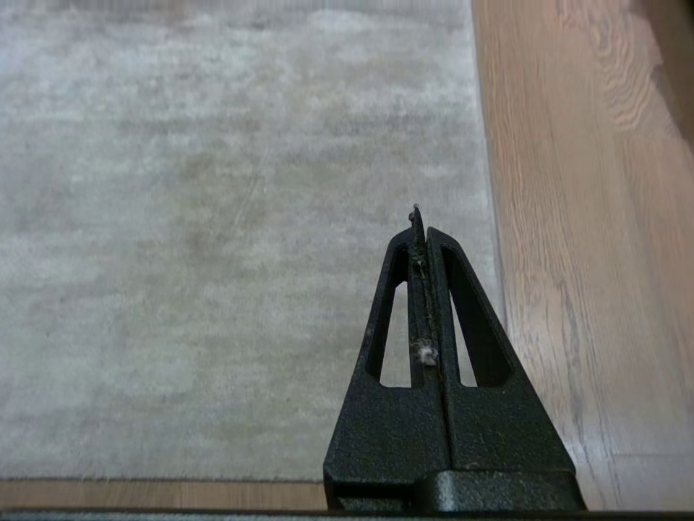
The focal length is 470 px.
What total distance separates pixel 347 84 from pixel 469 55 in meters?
0.283

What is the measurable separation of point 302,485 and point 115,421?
0.984 feet

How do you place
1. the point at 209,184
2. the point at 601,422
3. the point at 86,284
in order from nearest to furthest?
the point at 601,422 → the point at 86,284 → the point at 209,184

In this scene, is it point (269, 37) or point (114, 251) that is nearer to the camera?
point (114, 251)

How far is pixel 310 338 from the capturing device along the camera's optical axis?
759mm

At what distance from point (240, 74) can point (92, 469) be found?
0.790 m

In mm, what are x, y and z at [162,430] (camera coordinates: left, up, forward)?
(272, -252, 715)

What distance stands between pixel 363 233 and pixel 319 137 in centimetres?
23.5

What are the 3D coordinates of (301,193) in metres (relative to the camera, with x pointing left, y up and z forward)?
(0.083, 0.124, 0.886)

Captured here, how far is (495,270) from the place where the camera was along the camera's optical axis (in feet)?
2.592

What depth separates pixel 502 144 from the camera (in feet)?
3.019

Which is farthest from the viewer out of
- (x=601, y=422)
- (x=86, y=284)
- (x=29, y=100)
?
(x=29, y=100)

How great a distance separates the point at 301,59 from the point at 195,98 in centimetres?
24.0

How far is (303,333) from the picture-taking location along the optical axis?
30.07 inches

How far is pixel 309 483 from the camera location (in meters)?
0.670

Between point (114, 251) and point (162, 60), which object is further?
point (162, 60)

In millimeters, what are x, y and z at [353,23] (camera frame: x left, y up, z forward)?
(-16, 546, 1092)

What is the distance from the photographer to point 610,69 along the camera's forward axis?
0.998m

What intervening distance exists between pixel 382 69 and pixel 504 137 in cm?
30.7

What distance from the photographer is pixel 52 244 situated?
2.857 feet

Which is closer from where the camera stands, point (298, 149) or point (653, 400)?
point (653, 400)

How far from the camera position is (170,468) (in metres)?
0.691

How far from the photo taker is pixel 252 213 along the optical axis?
2.869 feet
